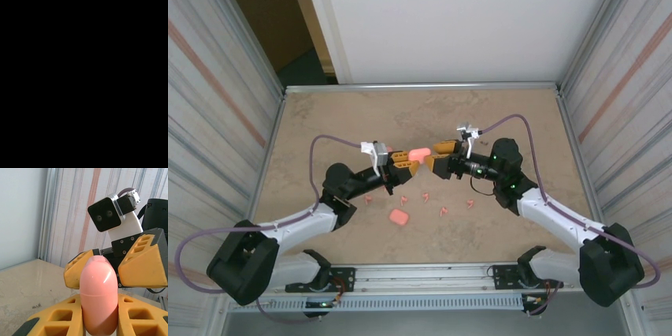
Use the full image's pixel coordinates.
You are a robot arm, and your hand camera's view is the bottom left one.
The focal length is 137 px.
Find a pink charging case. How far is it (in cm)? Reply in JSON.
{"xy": [98, 296], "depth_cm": 6.7}
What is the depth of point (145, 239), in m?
0.14
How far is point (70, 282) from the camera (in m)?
0.15
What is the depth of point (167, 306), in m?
0.62
